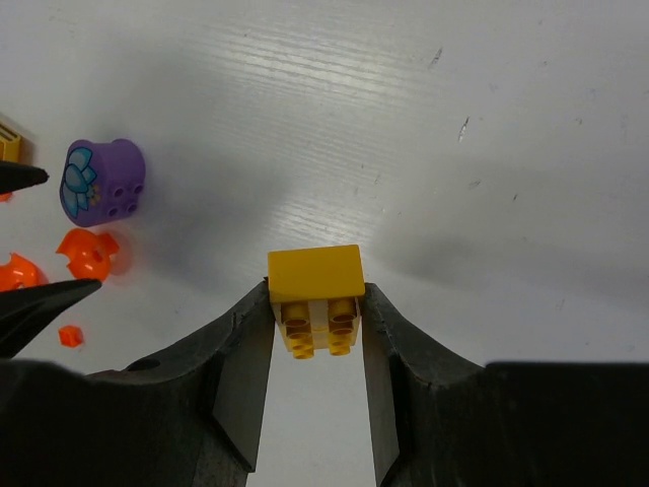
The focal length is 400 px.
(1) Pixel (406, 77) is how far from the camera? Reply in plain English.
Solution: Along the camera's viewing axis, pixel (406, 77) is 0.201 m out.
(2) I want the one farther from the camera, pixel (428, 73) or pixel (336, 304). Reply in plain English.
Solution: Of pixel (428, 73) and pixel (336, 304), the one with the larger depth is pixel (428, 73).
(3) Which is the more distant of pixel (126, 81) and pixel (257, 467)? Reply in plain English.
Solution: As for pixel (126, 81) and pixel (257, 467), the farther away is pixel (257, 467).
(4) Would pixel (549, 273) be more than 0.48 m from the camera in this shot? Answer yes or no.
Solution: no
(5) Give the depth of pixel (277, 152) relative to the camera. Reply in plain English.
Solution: From the look of it, pixel (277, 152) is 0.239 m from the camera.
